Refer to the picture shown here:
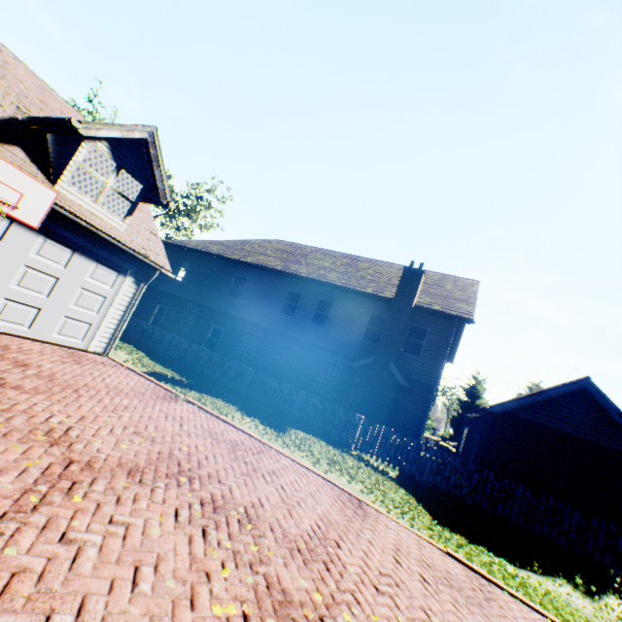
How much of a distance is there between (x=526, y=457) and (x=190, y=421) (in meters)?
12.7

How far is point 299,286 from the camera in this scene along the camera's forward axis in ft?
59.4

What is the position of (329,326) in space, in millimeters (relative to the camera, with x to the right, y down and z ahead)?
(1018, 809, 16703)

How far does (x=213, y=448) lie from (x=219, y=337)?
44.3 ft

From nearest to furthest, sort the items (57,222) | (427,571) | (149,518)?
(149,518)
(427,571)
(57,222)

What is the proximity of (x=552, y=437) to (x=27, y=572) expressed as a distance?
15.5 metres

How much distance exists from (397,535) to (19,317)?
1037 cm

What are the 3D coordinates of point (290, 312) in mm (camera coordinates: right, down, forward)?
(-1223, 85, 18203)

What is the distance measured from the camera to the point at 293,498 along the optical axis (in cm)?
561

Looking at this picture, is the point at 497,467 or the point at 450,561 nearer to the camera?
the point at 450,561

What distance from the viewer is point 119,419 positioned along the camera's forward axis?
5707 mm

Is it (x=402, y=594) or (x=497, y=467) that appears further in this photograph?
(x=497, y=467)

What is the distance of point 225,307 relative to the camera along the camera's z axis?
1933 centimetres

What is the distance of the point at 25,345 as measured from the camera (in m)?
7.84

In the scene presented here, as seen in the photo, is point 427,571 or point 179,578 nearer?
point 179,578

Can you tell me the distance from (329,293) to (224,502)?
13629 millimetres

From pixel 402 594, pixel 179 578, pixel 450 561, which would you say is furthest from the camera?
pixel 450 561

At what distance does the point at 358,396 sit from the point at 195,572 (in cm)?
1206

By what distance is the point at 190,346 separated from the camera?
1547cm

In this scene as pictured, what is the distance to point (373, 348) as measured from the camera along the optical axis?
51.0 ft

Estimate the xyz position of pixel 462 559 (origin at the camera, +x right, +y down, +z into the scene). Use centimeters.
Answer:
(305, 501, 627)

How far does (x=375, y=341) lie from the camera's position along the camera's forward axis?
632 inches

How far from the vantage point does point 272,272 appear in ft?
62.0
